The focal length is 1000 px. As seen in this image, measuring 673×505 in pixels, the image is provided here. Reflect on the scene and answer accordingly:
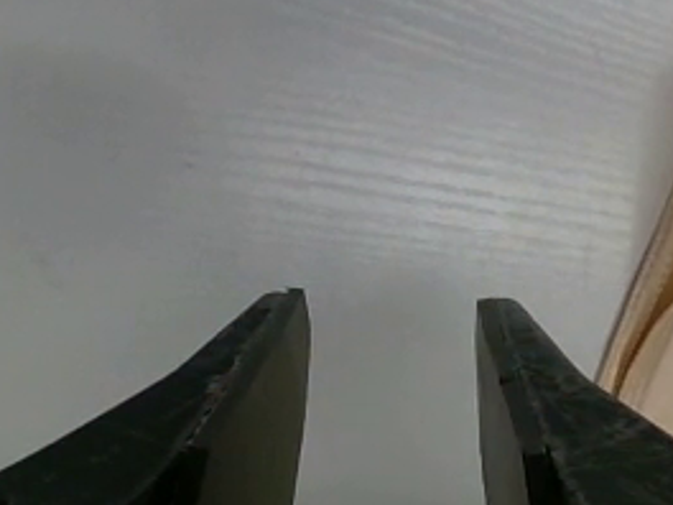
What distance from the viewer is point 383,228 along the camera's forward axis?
0.789 ft

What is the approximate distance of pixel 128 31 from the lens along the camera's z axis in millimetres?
204

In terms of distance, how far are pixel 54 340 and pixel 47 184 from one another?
38mm

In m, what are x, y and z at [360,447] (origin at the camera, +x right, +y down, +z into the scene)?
(0.007, 0.052, 0.270)

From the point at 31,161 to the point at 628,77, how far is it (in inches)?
5.47

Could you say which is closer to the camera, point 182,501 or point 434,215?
point 182,501

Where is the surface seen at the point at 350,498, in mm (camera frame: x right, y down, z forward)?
(4, 67, 277)

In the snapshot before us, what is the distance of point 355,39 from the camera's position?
0.217 metres

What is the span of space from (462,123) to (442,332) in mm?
58

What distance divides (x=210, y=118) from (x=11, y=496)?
5.74 inches

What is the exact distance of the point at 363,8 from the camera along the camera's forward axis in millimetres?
214

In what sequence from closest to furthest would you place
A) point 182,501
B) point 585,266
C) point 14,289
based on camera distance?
point 182,501, point 14,289, point 585,266

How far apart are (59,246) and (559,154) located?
0.119 m

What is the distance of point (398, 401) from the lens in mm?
266

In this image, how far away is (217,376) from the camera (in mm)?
109

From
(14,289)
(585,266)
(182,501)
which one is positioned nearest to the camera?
(182,501)

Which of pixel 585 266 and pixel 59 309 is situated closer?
pixel 59 309

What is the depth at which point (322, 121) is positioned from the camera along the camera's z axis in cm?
22.4

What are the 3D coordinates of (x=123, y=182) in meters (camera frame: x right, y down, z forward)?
(-0.045, -0.015, 0.219)

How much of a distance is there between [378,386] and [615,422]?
6.74 inches

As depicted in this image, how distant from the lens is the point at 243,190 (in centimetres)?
22.7

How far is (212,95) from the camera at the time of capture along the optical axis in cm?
21.5

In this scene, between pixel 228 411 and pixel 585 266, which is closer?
pixel 228 411
